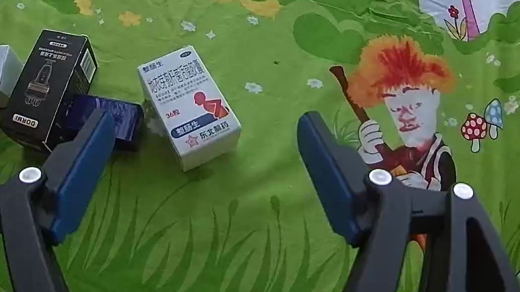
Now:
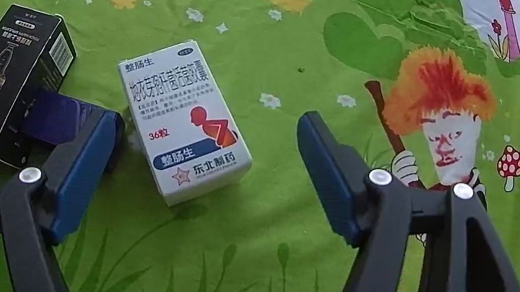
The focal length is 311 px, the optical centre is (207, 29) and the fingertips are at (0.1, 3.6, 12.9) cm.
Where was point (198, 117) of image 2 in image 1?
[199, 99]
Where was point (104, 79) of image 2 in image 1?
[122, 82]
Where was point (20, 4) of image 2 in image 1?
[49, 28]
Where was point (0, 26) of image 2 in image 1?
[37, 48]
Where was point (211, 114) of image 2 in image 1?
[209, 96]
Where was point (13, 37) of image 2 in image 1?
[50, 55]
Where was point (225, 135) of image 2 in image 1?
[220, 110]
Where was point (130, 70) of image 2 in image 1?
[146, 71]
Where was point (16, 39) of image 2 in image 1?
[52, 56]
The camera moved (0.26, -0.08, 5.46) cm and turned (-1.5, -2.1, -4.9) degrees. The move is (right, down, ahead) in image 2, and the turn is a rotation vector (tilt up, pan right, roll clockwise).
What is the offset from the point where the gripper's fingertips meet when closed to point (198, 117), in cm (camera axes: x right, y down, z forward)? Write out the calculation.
Same point in image 1: (199, 99)
Lens distortion: small
Corrected for the turn = (199, 99) rotated by (1.5, 2.1, 4.9) degrees = (205, 90)
Disparity in y = 90 − 117 = -27 px
Pixels from centre = 90 − 29 = 61 px
Depth = (focal length × move down − pixels from centre × move ahead) / disparity = (311 × (-0.08) − 61 × 5.46) / (-27) = (-24.88 − 333.06) / (-27) = -357.94 / (-27) = 13.3 cm
Right of the camera = (x − centre x) × depth / focal length = (198 − 207) × 13.3 / 311 = -0.4 cm
Down from the camera = (y − centre y) × depth / focal length = (117 − 29) × 13.3 / 311 = 3.8 cm
Offset = (right, down, depth) − fingertips = (-0.4, 3.8, 13.3) − (0.1, 3.6, 12.9) = (-0.5, 0.2, 0.4) cm
If I closed now, would that point be between the fingertips? yes
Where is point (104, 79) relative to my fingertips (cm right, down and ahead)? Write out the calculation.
Same point in image 1: (122, 82)
Lens distortion: small
Corrected for the turn = (122, 82) rotated by (1.5, 2.1, 4.9) degrees = (131, 66)
Disparity in x = 131 − 104 = 27 px
Pixels from centre = 131 − 207 = -76 px
Depth = (focal length × move right − pixels from centre × move ahead) / disparity = (311 × 0.26 − (-76) × 5.46) / 27 = (80.86 − (-414.96)) / 27 = 495.82 / 27 = 18.4 cm
Right of the camera ≈ -6.4 cm
Down from the camera ≈ 3.1 cm
Offset = (right, down, depth) − fingertips = (-6.4, 3.1, 18.4) − (0.1, 3.6, 12.9) = (-6.5, -0.5, 5.5) cm
If I closed now, would that point be between the fingertips? no
